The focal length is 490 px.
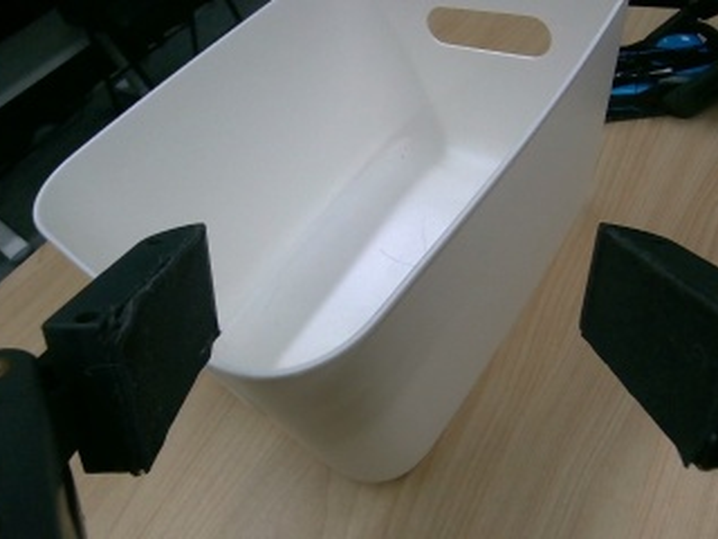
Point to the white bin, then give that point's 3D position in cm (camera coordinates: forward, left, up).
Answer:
(344, 169), at (37.8, 1.1, 7.7)

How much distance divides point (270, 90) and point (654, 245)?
0.259 metres

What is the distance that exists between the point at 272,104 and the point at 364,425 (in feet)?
0.680

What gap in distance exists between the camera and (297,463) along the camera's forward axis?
0.265 m

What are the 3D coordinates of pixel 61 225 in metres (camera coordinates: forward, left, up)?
(0.208, 0.126, 0.019)

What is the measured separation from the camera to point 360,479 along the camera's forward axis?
0.775ft

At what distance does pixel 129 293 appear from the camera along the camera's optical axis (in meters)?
0.071

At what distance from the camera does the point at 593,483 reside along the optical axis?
0.225 meters

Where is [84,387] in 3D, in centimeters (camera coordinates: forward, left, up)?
(6.6, 3.7, -1.6)

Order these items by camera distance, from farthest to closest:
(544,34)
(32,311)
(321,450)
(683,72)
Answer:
(544,34) → (32,311) → (683,72) → (321,450)

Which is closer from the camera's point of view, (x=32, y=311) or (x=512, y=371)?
(x=512, y=371)

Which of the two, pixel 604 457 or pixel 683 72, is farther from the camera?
pixel 683 72

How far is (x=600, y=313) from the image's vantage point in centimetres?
9.3

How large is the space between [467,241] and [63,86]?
7.325 ft

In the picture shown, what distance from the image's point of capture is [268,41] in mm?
282

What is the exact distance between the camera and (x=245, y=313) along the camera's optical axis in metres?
0.327

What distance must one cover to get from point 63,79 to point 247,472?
7.037ft

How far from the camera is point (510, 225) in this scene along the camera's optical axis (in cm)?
19.8
